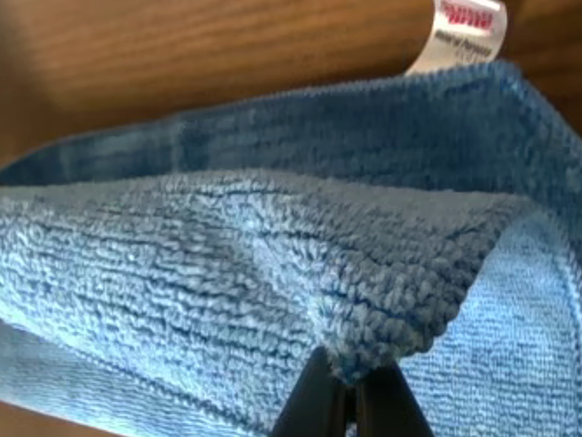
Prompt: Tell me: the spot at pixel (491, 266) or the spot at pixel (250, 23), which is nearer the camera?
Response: the spot at pixel (491, 266)

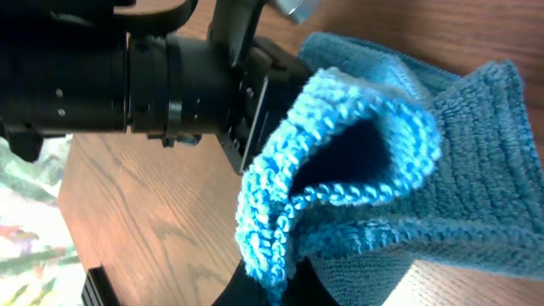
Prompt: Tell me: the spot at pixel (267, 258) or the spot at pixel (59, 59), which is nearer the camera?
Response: the spot at pixel (267, 258)

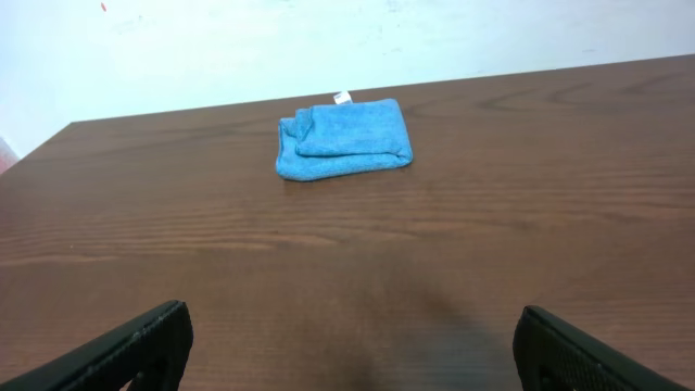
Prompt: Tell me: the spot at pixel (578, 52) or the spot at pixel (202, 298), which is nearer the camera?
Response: the spot at pixel (202, 298)

